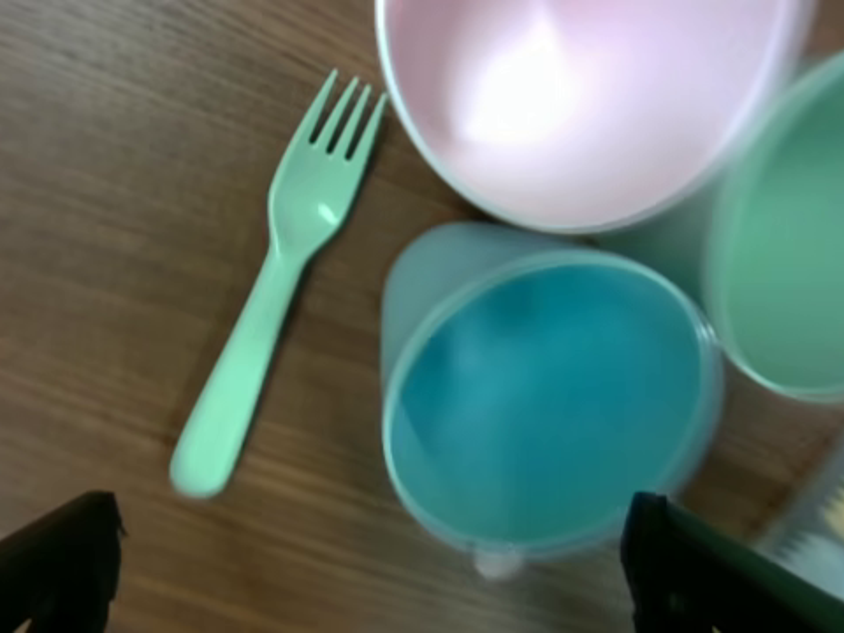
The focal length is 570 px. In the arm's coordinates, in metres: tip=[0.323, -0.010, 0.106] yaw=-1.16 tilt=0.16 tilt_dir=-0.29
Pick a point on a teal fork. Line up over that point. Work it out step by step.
Teal fork: at (317, 176)
Spot straight below the gripper: (340, 309)
Error right in the image: about -0.007 m
Error up in the image: about 0.047 m
Image right, in the arm's axes = (cos(yaw), sin(yaw)) = (cos(-1.16), sin(-1.16)) = (0.399, -0.917)
Image up, in the arm's axes = (-sin(yaw), cos(yaw)) = (0.917, 0.399)
Move = error right * image right + error up * image up = -0.007 * (0.399, -0.917) + 0.047 * (0.917, 0.399) = (0.040, 0.025) m
Goal = tip + move = (0.323, -0.010) + (0.040, 0.025) = (0.363, 0.015) m
Length of the move = sqrt(0.040^2 + 0.025^2) = 0.047 m
Lined up before the move (within 0.02 m)? 0.047 >= 0.02, so no
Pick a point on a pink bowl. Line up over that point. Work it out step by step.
Pink bowl: at (575, 102)
Spot straight below the gripper: (340, 309)
Error right in the image: about 0.070 m
Error up in the image: about 0.069 m
Image right, in the arm's axes = (cos(yaw), sin(yaw)) = (cos(-1.16), sin(-1.16)) = (0.399, -0.917)
Image up, in the arm's axes = (-sin(yaw), cos(yaw)) = (0.917, 0.399)
Move = error right * image right + error up * image up = 0.070 * (0.399, -0.917) + 0.069 * (0.917, 0.399) = (0.091, -0.037) m
Goal = tip + move = (0.323, -0.010) + (0.091, -0.037) = (0.414, -0.047) m
Length of the move = sqrt(0.091^2 + (-0.037)^2) = 0.098 m
Lined up before the move (within 0.02 m)? 0.098 >= 0.02, so no
